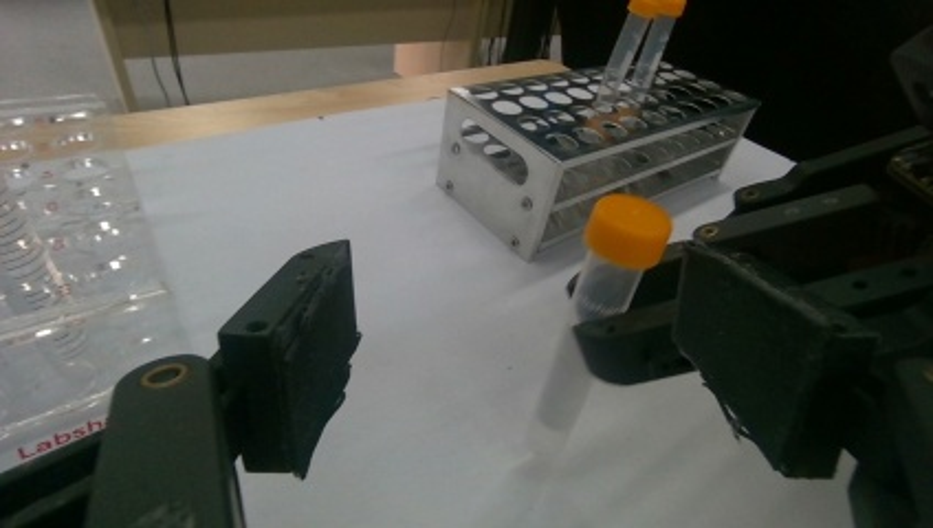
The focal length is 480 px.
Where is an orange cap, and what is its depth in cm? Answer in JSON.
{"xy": [626, 236], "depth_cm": 12.2}
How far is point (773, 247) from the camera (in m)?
0.147
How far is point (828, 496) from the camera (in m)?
0.213
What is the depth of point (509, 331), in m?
0.259
